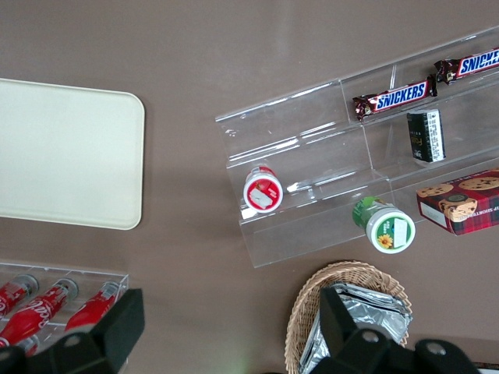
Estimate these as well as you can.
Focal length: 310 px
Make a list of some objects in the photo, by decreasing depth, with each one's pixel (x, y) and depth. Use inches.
1. wicker basket: [306, 307]; 23.2 in
2. clear plastic organizer: [325, 160]; 22.0 in
3. silver foil pouch: [387, 314]; 20.7 in
4. snickers candy bar: [365, 105]; 19.1 in
5. small black box: [425, 127]; 17.0 in
6. red white round container: [263, 192]; 15.6 in
7. green white round container: [389, 229]; 14.2 in

